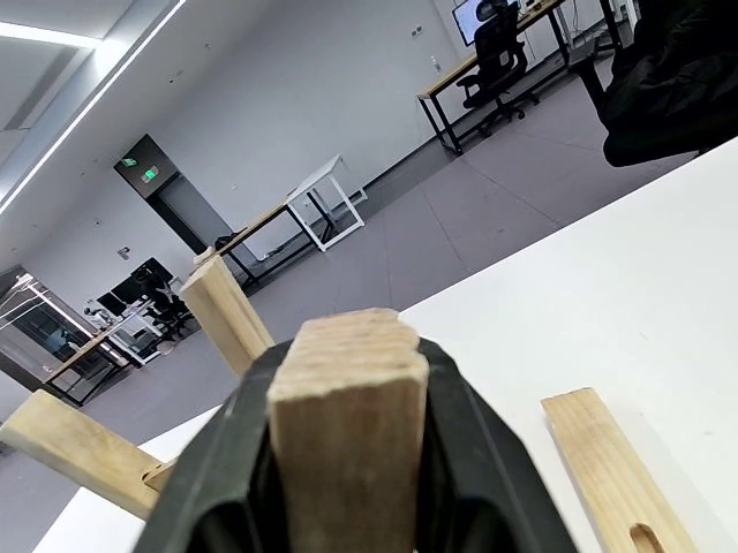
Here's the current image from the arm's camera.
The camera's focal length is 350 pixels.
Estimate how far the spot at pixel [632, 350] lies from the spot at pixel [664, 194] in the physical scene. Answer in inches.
9.2 inches.
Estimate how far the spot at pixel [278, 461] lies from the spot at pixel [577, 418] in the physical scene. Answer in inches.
9.6 inches.
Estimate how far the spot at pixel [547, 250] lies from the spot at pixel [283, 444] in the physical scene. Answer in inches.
17.4 inches.
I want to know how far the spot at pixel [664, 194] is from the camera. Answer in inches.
15.4 inches.
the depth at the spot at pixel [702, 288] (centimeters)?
27.8 centimeters.
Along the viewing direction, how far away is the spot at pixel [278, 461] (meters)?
0.061 meters.
